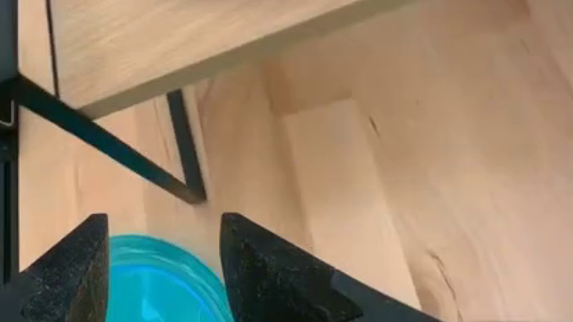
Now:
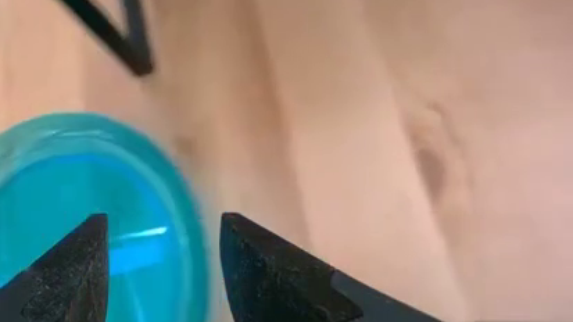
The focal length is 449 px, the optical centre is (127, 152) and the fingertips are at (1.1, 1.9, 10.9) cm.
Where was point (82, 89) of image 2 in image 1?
[144, 210]
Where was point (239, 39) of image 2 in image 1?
[275, 177]
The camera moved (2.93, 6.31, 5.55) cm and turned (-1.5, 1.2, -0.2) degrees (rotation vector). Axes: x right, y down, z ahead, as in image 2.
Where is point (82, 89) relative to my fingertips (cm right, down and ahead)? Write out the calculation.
Match in image 1: (144, 210)
Lens distortion: small
Corrected for the turn = (144, 210) rotated by (1.5, -1.2, 0.2) degrees = (134, 198)
Parallax in y = 198 - 89 = 109 px
Pixels from centre = 198 - 152 = 46 px
Depth = (focal length × move down - pixels from centre × move ahead) / parallax = (449 × 6.31 - 46 × 5.55) / 109 = (2833.19 - 255.3) / 109 = 2577.89 / 109 = 23.7 cm
Right of the camera = (x - centre x) × depth / focal length = (82 - 127) × 23.7 / 449 = -2.4 cm
Down from the camera = (y - centre y) × depth / focal length = (89 - 152) × 23.7 / 449 = -3.3 cm
From the fingertips = (right, down, depth) - fingertips = (-2.4, -3.3, 23.7) - (1.1, 1.9, 10.9) = (-3.5, -5.2, 12.8) cm
Between the fingers? no
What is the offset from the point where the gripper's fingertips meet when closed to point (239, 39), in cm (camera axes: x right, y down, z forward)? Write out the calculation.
Match in image 1: (275, 177)
Lens distortion: small
Corrected for the turn = (275, 177) rotated by (1.5, -1.2, 0.2) degrees = (264, 166)
Parallax in y = 166 - 39 = 127 px
Pixels from centre = 166 - 152 = 14 px
Depth = (focal length × move down - pixels from centre × move ahead) / parallax = (449 × 6.31 - 14 × 5.55) / 127 = (2833.19 - 77.7) / 127 = 2755.49 / 127 = 21.7 cm
Right of the camera = (x - centre x) × depth / focal length = (239 - 127) × 21.7 / 449 = 5.4 cm
Down from the camera = (y - centre y) × depth / focal length = (39 - 152) × 21.7 / 449 = -5.5 cm
From the fingertips = (right, down, depth) - fingertips = (5.4, -5.5, 21.7) - (1.1, 1.9, 10.9) = (4.3, -7.4, 10.8) cm
Between the fingers? no
